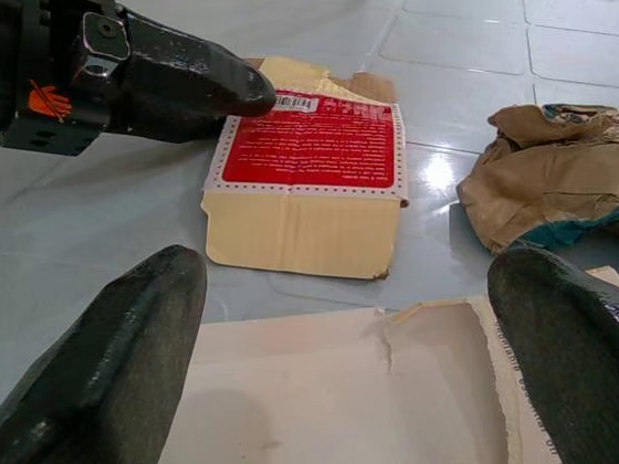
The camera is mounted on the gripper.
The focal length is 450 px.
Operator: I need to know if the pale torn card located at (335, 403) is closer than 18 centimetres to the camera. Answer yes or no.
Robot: Yes
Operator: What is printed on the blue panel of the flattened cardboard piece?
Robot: The panel is red rather than blue, and it has lines of small pale text and a barcode.
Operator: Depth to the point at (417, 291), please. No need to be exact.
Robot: 15 centimetres
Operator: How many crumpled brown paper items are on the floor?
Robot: There is one crumpled brown paper item.
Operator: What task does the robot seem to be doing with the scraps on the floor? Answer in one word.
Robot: Cleaning
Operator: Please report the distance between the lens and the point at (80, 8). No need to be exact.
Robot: 15 centimetres
